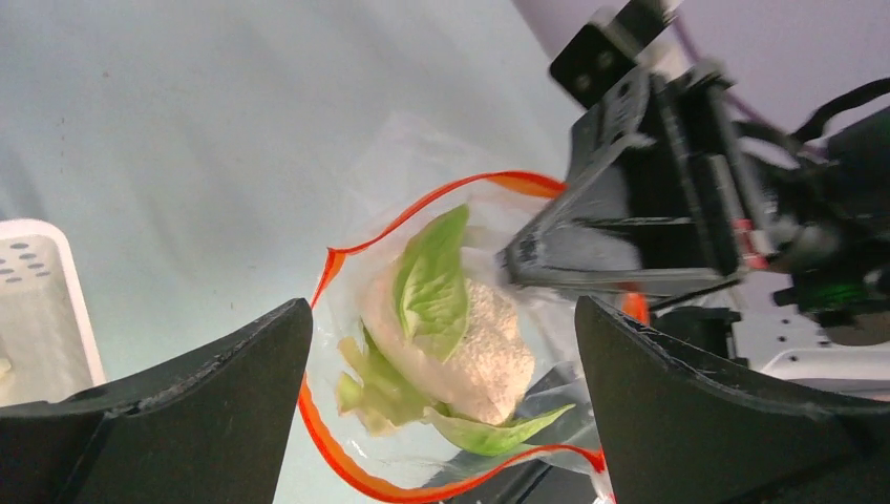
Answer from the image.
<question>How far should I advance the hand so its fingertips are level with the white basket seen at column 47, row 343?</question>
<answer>Approx. 7.1 cm.</answer>
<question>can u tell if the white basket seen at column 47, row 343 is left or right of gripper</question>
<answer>Going by the photo, left.</answer>
